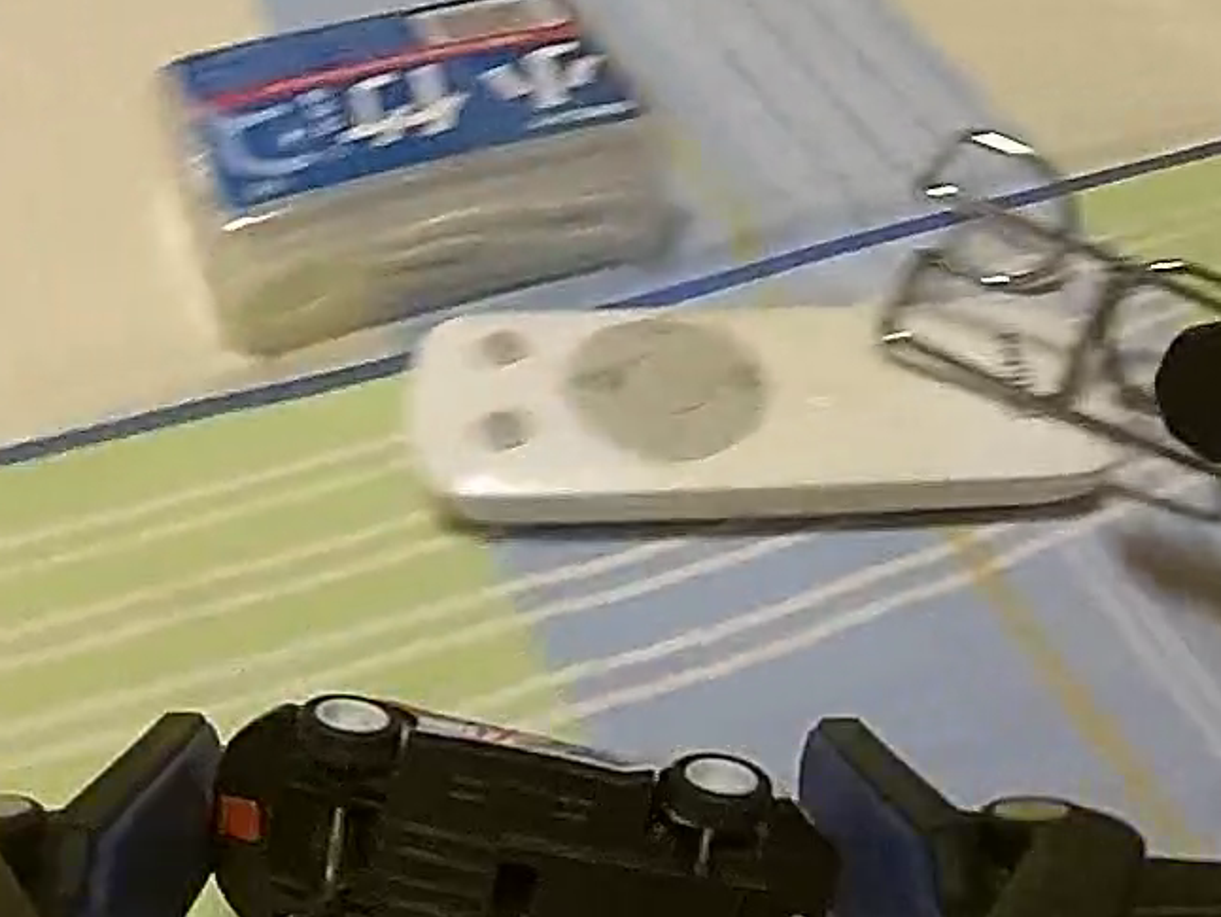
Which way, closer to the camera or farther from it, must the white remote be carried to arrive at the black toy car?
Closer.
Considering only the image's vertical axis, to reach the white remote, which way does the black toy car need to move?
Up.
